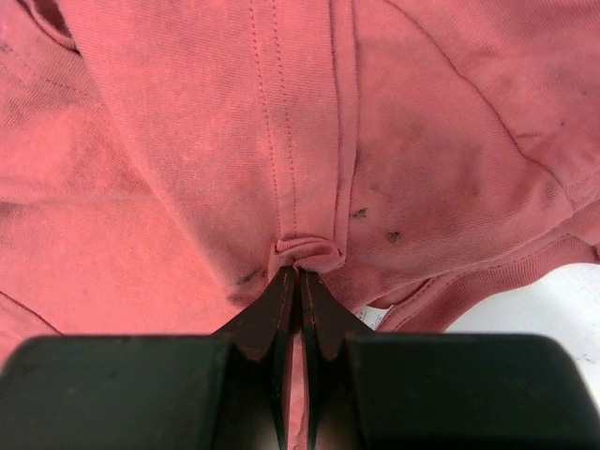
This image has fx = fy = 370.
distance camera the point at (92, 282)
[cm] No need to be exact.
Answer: 16
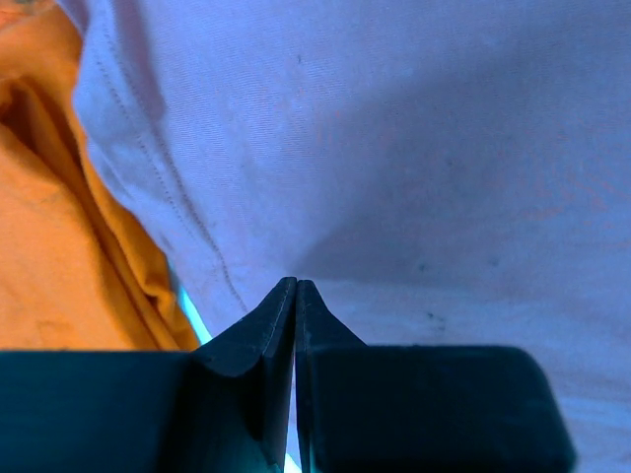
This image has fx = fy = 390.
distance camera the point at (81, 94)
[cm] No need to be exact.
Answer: 13
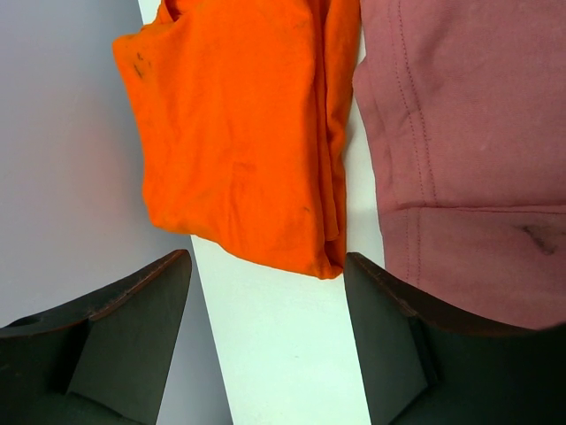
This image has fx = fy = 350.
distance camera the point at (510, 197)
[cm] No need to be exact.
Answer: 16
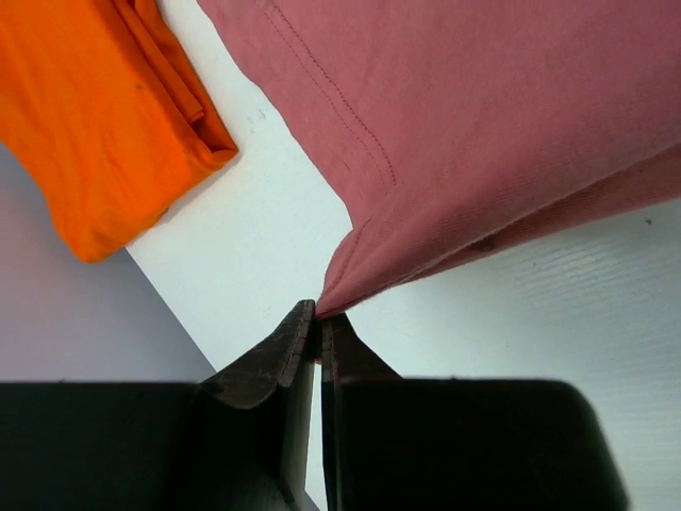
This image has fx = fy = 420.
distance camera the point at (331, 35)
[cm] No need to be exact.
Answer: 16
